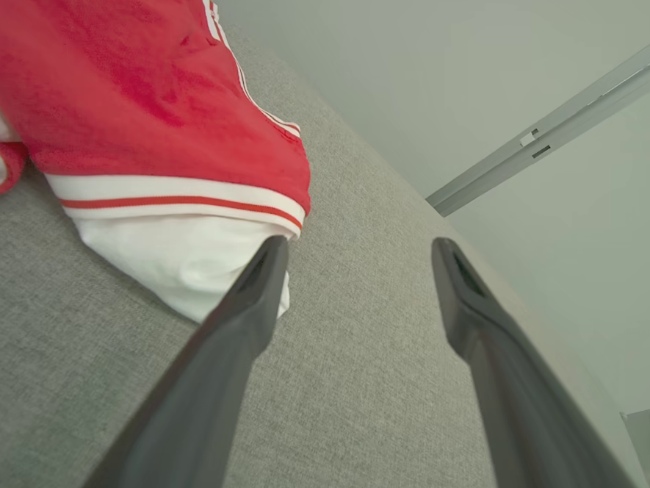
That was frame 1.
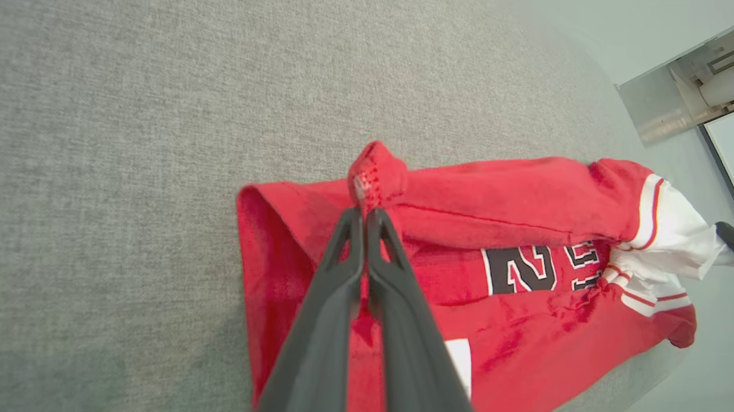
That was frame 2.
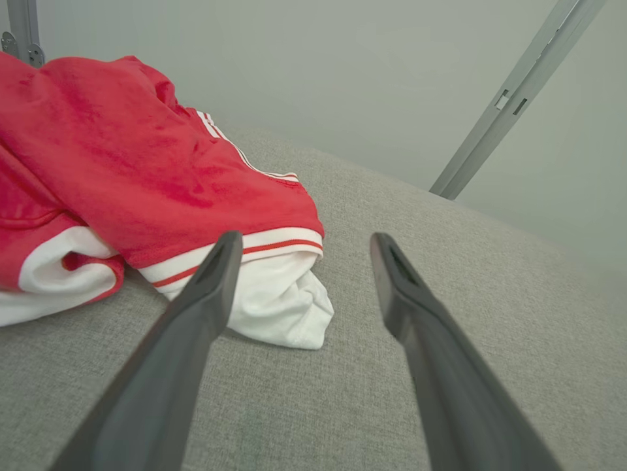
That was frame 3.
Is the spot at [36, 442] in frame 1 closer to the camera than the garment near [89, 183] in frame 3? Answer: Yes.
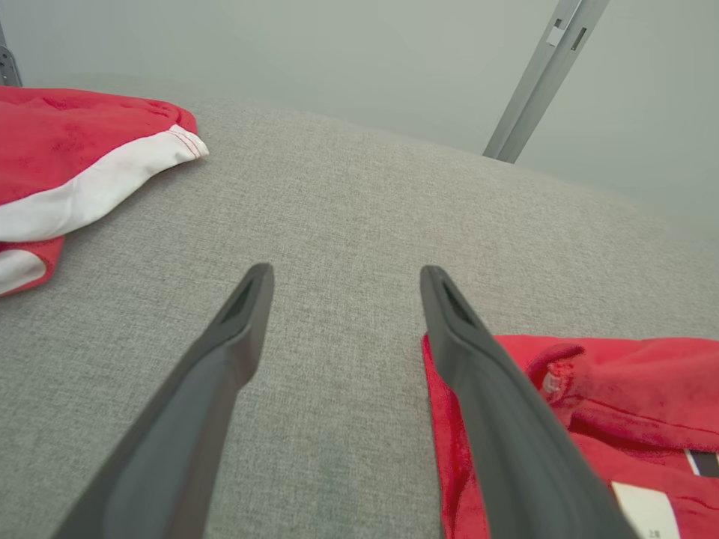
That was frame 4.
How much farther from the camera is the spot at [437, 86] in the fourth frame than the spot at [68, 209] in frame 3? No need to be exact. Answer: 50 cm.
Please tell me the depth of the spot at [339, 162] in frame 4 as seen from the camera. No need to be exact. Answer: 31 cm.
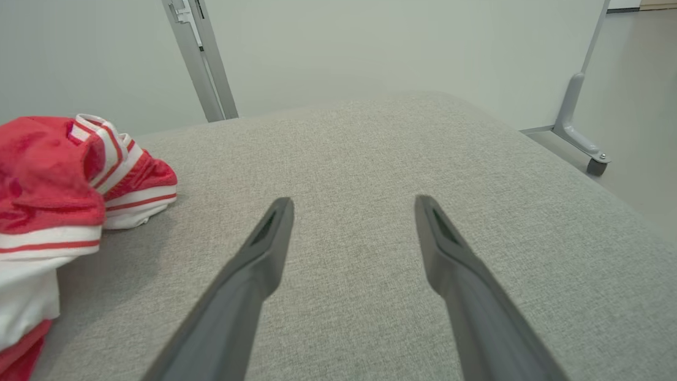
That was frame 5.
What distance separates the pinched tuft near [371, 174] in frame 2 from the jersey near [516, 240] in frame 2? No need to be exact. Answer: 15 cm.
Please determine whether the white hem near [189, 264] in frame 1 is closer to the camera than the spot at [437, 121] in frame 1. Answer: Yes.
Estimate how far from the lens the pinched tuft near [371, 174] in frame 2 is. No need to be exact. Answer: 10 cm.
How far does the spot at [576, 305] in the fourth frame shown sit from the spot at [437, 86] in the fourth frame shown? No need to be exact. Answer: 54 cm.
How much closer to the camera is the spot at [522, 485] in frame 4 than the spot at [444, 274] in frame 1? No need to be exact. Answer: 3 cm.
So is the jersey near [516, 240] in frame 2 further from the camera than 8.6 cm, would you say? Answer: Yes.
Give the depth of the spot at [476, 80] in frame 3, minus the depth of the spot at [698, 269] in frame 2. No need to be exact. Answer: 36 cm.
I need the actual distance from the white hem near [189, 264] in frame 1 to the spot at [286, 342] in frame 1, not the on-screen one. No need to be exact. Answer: 7 cm.
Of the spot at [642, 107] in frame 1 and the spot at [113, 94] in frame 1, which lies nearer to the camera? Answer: The spot at [113, 94] in frame 1.
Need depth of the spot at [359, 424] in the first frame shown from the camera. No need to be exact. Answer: 20 cm.
